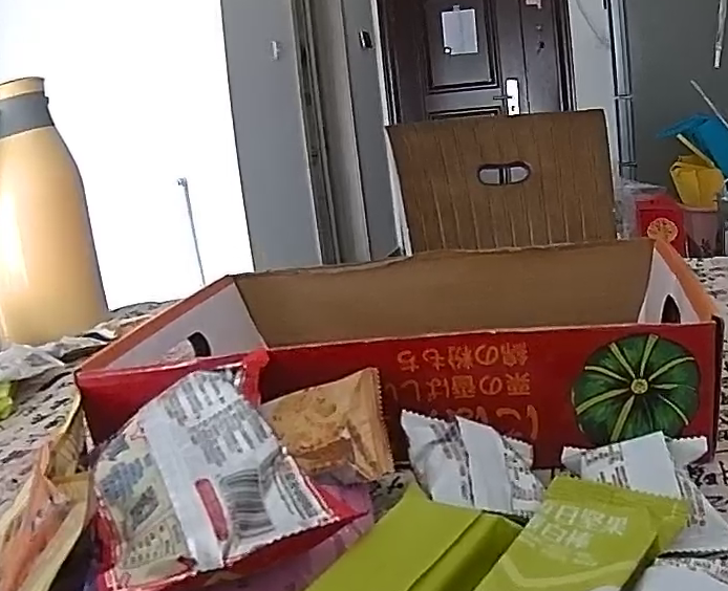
Need depth of the spot at pixel x=579, y=425 from the camera. Write numbers in words. -> Thirty-four centimetres.
Please compare the spot at pixel x=237, y=65 and the spot at pixel x=315, y=187 and say which is nearer to the camera. -> The spot at pixel x=237, y=65.
Determine whether the spot at pixel x=537, y=523 or the spot at pixel x=276, y=18 is closer to the camera. -> The spot at pixel x=537, y=523.
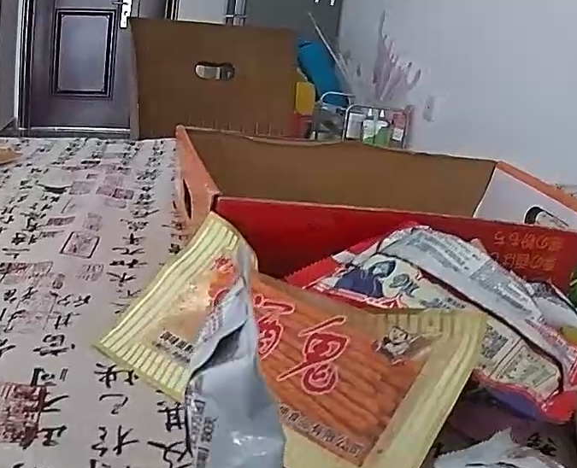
Need depth of the spot at pixel x=258, y=89 from the camera. Write numbers in words. -> One hundred forty-two centimetres.
Please compare the spot at pixel x=372, y=121 and the spot at pixel x=66, y=89 and say which is nearer to the camera. -> The spot at pixel x=372, y=121.
Determine whether the spot at pixel x=5, y=440 or the spot at pixel x=249, y=254 is closer to the camera. -> The spot at pixel x=5, y=440.
